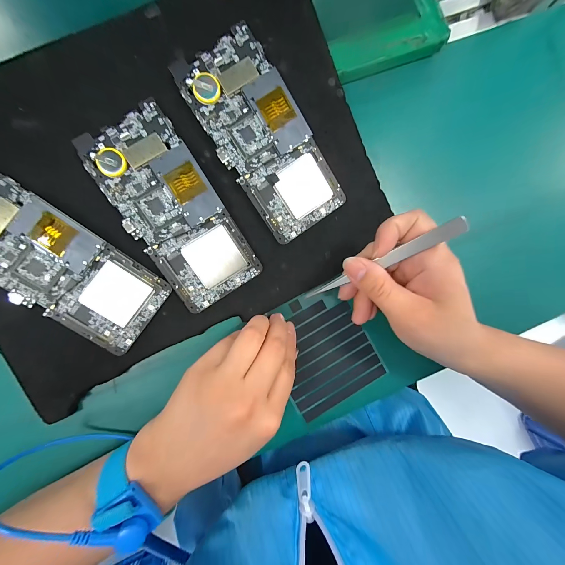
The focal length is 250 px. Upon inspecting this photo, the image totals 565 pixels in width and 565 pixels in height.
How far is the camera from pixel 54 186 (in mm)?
185

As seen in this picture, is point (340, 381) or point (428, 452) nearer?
point (428, 452)

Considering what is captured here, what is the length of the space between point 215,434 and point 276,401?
0.142 ft

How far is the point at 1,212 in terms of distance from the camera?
0.177 metres

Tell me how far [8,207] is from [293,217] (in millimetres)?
211

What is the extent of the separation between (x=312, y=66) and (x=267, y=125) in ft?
0.215

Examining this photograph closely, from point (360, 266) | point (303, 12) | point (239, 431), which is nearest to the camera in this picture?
point (239, 431)

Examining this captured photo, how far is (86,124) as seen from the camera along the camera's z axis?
0.180m

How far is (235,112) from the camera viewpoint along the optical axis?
19.4cm

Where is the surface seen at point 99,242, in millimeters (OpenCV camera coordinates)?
(-142, -31, 191)

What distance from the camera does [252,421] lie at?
0.153m

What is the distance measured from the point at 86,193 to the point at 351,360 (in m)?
0.265

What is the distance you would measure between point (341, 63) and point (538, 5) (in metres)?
0.219

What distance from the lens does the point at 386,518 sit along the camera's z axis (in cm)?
16.3

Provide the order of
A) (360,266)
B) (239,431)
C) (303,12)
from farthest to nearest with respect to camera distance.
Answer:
1. (303,12)
2. (360,266)
3. (239,431)

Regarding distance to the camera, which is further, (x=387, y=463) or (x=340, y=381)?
(x=340, y=381)

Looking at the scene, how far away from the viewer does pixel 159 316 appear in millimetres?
210

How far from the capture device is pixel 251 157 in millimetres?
201

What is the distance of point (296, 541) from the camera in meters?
0.143

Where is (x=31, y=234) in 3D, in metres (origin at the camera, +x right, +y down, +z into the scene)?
(-0.185, -0.036, 0.182)

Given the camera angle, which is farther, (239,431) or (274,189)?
(274,189)

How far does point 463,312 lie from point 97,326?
0.272m

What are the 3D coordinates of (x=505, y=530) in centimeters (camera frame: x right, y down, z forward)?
(13.1, 14.6, 14.5)
